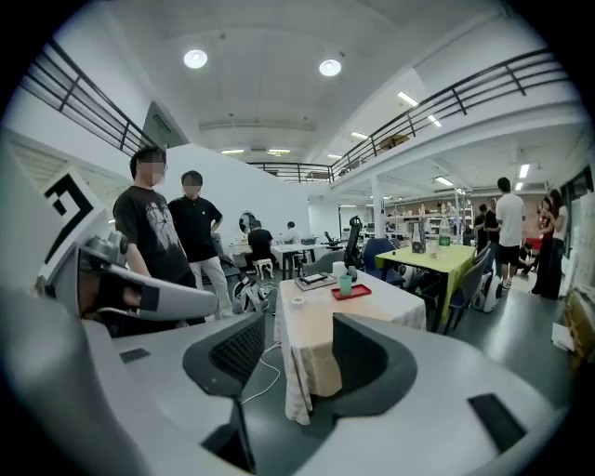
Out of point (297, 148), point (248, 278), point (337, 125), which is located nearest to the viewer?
point (248, 278)

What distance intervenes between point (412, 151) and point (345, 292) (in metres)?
3.470

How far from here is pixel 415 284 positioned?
5.338 ft

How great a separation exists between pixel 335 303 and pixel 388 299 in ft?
0.834

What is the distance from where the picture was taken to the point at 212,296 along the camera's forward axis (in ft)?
0.390

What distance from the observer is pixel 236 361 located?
0.066m

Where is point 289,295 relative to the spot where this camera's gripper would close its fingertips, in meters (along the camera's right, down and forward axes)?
(-0.036, 0.234, 0.643)

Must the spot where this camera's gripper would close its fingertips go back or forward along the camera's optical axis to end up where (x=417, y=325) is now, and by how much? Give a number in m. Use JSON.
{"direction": "forward", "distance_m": 0.361}

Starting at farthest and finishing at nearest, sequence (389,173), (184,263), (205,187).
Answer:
(389,173), (205,187), (184,263)

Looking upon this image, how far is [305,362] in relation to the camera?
37.0cm

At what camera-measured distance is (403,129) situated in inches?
91.58

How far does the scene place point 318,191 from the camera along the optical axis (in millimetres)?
5445

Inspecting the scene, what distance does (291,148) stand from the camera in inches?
214.31

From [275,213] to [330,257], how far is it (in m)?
2.501

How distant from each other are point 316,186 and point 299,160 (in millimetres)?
1680

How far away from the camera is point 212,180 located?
9.064 feet

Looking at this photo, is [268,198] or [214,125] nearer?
[268,198]

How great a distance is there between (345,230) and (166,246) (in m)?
6.186

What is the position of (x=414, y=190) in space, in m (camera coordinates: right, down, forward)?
(4.184, -1.910, 4.006)

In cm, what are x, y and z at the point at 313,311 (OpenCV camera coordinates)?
(7.0, 29.4, 56.5)

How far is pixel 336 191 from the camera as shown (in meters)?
5.240

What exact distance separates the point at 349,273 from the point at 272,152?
6.332 m

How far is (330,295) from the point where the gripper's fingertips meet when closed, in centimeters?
65.8

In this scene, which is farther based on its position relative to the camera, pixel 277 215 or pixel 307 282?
pixel 277 215

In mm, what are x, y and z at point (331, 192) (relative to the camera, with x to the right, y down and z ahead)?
(1417, -2098, 5564)

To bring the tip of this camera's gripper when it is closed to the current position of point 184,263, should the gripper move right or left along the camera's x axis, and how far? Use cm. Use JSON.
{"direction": "left", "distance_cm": 72.4}

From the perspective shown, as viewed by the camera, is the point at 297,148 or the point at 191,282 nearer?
the point at 191,282
